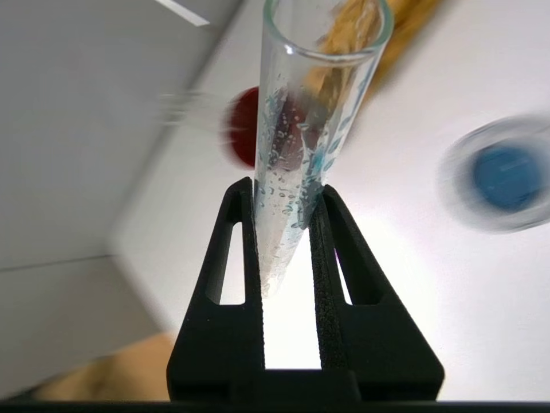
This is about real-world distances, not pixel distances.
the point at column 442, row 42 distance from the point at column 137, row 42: 32.7 cm
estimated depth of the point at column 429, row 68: 37.4 cm
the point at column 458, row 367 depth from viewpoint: 36.6 cm
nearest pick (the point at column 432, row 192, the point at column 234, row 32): The point at column 432, row 192
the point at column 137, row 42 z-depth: 41.7 cm
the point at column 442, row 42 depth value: 36.8 cm
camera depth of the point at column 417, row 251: 38.3 cm
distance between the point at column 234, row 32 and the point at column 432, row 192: 32.0 cm
